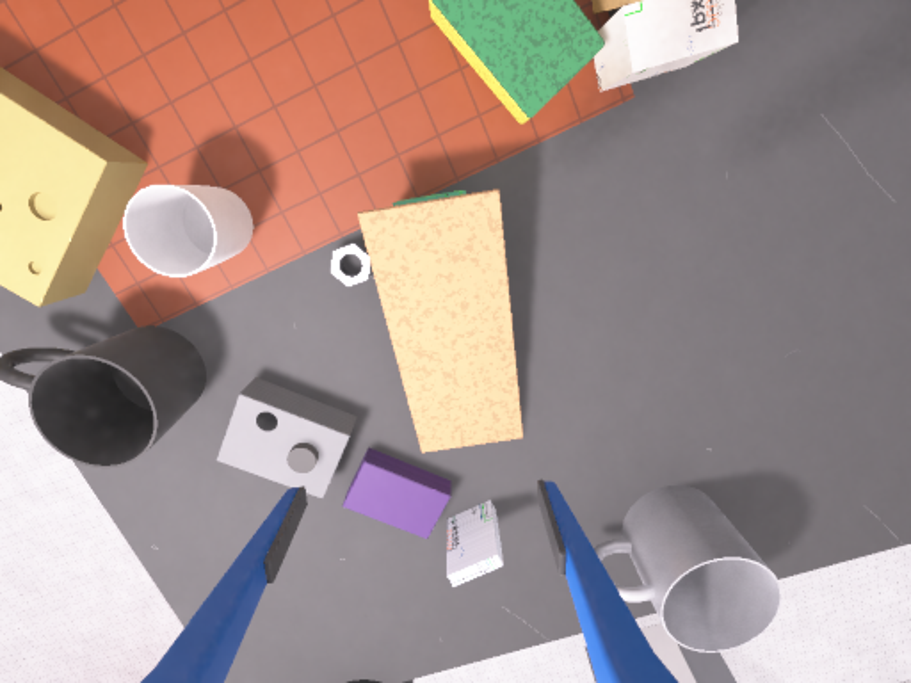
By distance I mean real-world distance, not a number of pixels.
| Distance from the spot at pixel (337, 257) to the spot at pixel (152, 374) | 138 millimeters |
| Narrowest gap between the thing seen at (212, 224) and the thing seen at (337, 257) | 58 millimeters |
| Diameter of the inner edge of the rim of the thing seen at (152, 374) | 73 millimeters |
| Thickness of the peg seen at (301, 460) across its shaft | 21 millimeters |
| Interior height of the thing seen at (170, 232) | 60 millimeters |
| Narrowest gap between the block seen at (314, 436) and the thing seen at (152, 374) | 31 millimeters |
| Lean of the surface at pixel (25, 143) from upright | 90° |
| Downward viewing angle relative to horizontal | 72° |
